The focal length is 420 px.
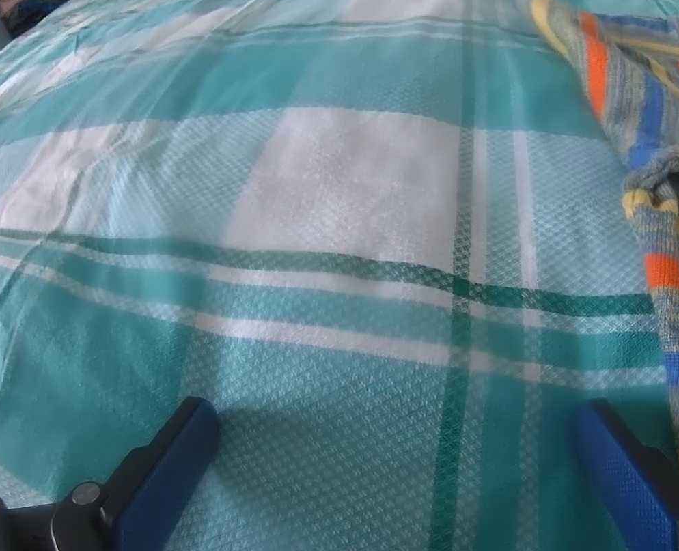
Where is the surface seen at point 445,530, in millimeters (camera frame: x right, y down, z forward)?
(20, 51, 72)

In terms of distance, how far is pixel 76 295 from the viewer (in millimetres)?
125

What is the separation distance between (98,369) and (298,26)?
0.711ft

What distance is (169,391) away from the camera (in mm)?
100

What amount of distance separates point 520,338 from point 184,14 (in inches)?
14.58

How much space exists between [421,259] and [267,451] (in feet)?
0.210

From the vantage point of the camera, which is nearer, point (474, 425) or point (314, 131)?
point (474, 425)

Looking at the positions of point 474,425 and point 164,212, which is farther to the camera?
point 164,212

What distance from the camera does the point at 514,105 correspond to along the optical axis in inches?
6.02

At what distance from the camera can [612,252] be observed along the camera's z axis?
10.5cm

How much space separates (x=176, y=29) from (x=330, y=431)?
32.1 cm

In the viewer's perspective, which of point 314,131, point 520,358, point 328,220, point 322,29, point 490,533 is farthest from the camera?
point 322,29

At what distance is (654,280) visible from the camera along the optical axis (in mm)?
92

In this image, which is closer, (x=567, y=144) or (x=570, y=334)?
(x=570, y=334)

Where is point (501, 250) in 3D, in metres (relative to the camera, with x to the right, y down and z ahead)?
(0.045, -0.007, 0.113)

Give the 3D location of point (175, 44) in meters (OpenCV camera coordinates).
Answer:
(-0.118, -0.158, 0.246)

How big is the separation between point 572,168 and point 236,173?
0.120 meters

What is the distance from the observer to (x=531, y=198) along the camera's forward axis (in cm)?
12.3

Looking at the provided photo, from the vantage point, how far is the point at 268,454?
0.087 metres

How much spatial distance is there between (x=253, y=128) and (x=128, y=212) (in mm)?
60

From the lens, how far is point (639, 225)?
10.3 centimetres

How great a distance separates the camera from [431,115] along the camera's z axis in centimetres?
15.4

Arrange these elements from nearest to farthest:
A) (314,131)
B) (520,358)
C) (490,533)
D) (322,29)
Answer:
1. (490,533)
2. (520,358)
3. (314,131)
4. (322,29)
